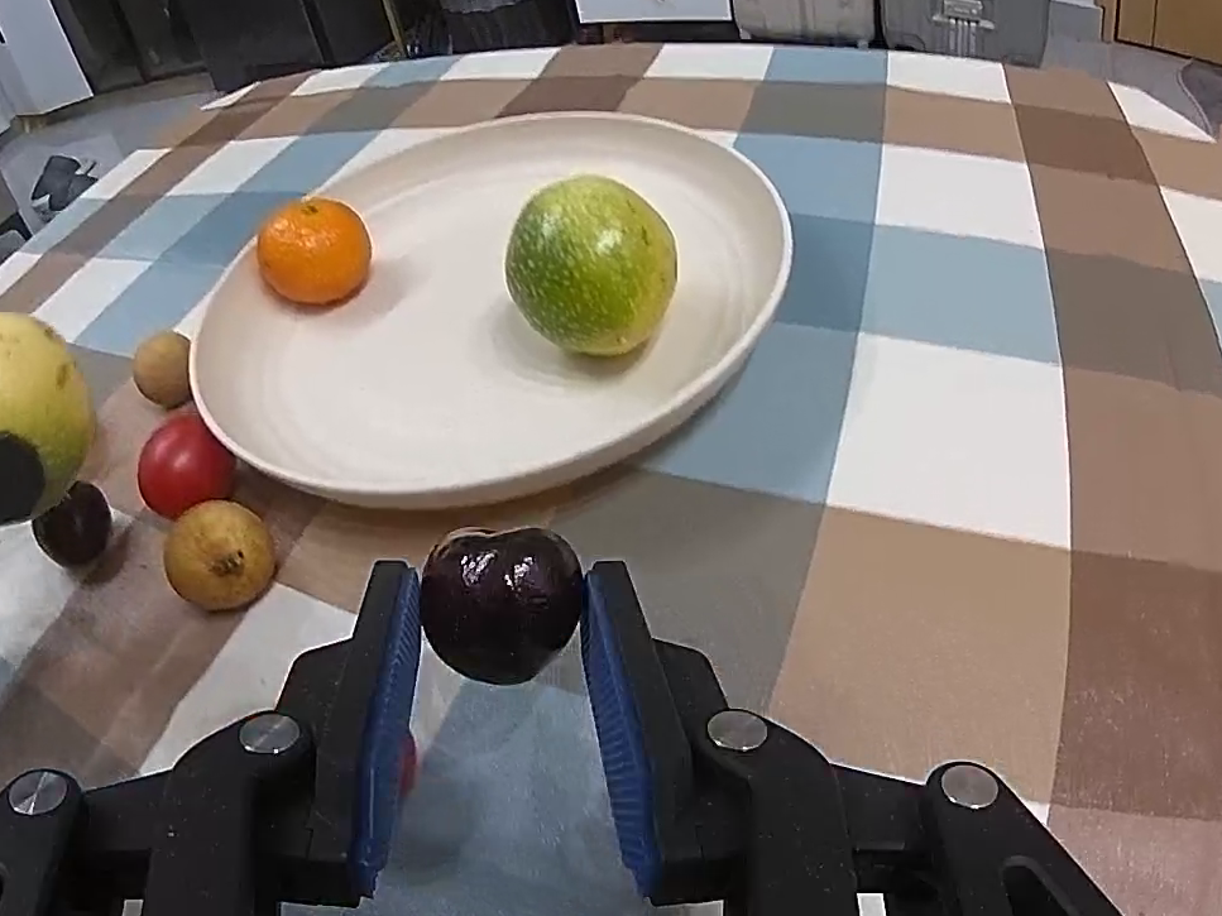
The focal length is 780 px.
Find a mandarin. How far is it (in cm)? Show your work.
Location: (316, 252)
Edges: (259, 272), (370, 236)
Span in pixels = sqrt((370 - 259)**2 + (272 - 236)**2) = 117 px
True span ~ 4.6 cm
Distance from the camera = focal length * true span / span in pixels = 780 * 4.6 / 117 = 30.7 cm
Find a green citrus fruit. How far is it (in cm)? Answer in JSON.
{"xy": [590, 264], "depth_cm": 20.9}
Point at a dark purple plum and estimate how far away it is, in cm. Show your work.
Location: (502, 605)
Edges: (502, 531), (502, 685)
Span in pixels = 685 - 531 = 154 px
True span ~ 2.6 cm
Distance from the camera = focal length * true span / span in pixels = 780 * 2.6 / 154 = 13.2 cm
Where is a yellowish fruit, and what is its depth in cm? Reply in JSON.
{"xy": [217, 555], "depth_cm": 19.5}
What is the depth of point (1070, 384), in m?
0.19
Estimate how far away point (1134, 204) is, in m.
0.24
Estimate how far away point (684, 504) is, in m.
0.20
